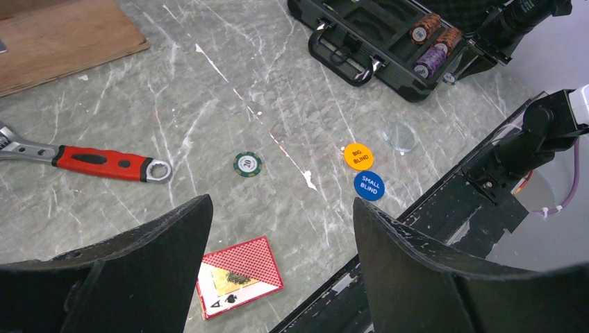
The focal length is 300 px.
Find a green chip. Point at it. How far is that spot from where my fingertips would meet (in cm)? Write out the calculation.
Where the fingertips would meet: at (281, 203), depth ≈ 14.9 cm
Green chip: at (246, 162), depth ≈ 42.5 cm
Ahead = object depth − fingertip depth = 42.5 − 14.9 = 27.6 cm
Right of the fingertips ≈ -6.1 cm
Down from the fingertips ≈ -2.6 cm
Distance = √(ahead² + right² + down²) = √(27.6² + (-6.1)² + (-2.6)²) = 28.4 cm
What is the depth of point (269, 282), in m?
0.339
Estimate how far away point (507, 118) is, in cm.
61.0
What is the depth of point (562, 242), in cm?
48.2
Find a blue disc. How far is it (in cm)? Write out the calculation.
Position in the image: (369, 184)
Opposite edges: (357, 174), (380, 197)
Span in the image = √((380 − 357)² + (197 − 174)²) = 33 px
Physical span ≈ 4.8 cm
Distance = focal length × physical span / span in the image = 300 × 4.8 / 33 = 43.6 cm
